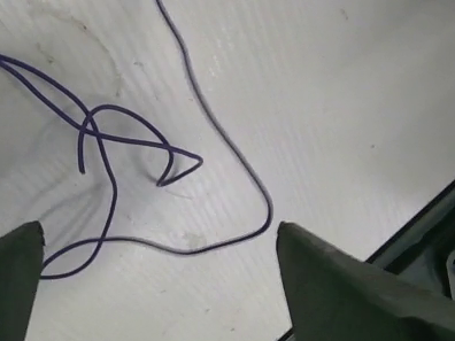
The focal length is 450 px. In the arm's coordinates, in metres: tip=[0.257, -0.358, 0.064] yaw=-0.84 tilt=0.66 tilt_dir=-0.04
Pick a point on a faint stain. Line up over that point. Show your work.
Faint stain: pixel (60, 15)
Going straight down, the gripper lands at: (105, 179)
Error right in the picture ≈ -0.013 m
Error up in the picture ≈ 0.064 m
Picture right, in the arm's axes = (cos(yaw), sin(yaw)) = (cos(-0.84), sin(-0.84)) = (0.667, -0.745)
Picture up, in the arm's axes = (-sin(yaw), cos(yaw)) = (0.745, 0.667)
Move = error right * picture right + error up * picture up = -0.013 * (0.667, -0.745) + 0.064 * (0.745, 0.667) = (0.039, 0.052) m
Target = tip + move = (0.257, -0.358) + (0.039, 0.052) = (0.296, -0.306) m
Distance to move = sqrt(0.039^2 + 0.052^2) = 0.065 m
Lined up to begin with (within 0.02 m)? 0.065 >= 0.02, so no
